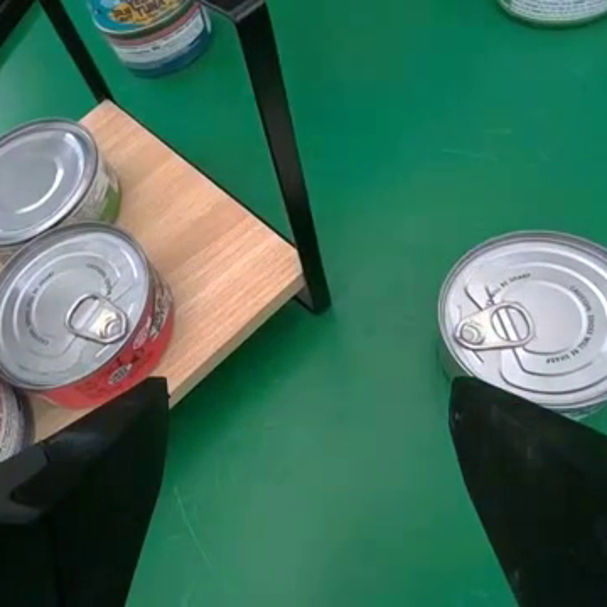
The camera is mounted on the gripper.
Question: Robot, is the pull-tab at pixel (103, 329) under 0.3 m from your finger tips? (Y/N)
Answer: Y.

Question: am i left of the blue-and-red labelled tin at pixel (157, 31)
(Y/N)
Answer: N.

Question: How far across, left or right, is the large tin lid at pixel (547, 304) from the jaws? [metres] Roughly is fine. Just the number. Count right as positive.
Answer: 0.12

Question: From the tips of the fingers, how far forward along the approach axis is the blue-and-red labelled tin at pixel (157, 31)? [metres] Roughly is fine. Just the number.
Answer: 0.34

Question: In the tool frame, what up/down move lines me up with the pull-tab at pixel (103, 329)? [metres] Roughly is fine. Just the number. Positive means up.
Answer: -0.04

